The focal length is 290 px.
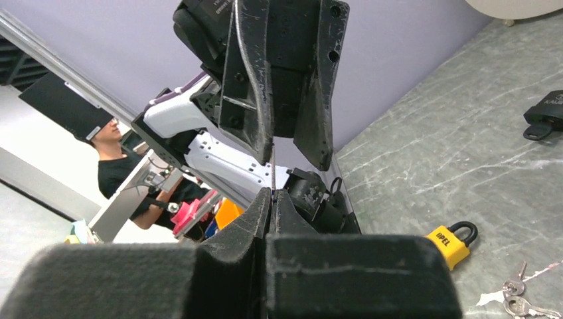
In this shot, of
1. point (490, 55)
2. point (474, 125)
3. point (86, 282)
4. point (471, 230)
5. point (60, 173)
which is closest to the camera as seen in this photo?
point (86, 282)

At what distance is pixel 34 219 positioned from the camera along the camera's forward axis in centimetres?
270.3

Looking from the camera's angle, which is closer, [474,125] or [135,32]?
[474,125]

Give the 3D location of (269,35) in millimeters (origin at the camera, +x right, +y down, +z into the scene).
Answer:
(-12, -81, 191)

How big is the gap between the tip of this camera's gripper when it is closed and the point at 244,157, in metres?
0.383

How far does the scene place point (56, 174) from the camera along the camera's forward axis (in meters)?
2.811

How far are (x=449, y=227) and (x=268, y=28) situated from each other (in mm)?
346

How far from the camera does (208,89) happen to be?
0.366m

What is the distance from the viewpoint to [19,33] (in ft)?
2.096

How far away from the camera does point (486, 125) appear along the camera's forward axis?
0.464 m

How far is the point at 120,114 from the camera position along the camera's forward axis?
0.726 m

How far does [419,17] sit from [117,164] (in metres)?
1.495

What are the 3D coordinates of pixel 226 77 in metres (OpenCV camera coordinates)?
(-0.041, -0.055, 0.196)

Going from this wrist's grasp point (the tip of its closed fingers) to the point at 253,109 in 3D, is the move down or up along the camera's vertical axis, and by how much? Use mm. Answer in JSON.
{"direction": "up", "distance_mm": 50}

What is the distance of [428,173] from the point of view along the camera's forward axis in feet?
1.609

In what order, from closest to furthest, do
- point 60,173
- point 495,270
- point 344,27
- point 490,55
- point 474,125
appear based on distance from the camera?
point 344,27 → point 495,270 → point 474,125 → point 490,55 → point 60,173

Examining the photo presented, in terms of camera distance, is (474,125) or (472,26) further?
(472,26)

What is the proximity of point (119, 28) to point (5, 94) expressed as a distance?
337.9 cm

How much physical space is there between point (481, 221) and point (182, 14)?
0.418 m

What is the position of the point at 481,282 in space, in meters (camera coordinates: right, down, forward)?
(0.221, 0.141, 0.322)

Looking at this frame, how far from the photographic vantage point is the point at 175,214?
1.449m

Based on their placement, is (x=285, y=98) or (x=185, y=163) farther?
(x=185, y=163)

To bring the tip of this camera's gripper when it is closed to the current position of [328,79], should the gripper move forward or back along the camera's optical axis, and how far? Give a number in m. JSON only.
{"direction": "forward", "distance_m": 0.026}

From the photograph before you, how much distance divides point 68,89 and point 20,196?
9.136 feet

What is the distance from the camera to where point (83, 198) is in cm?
289.6

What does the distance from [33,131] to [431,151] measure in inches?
145.83

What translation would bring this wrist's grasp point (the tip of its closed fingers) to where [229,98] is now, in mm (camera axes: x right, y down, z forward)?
(-34, -60, 48)
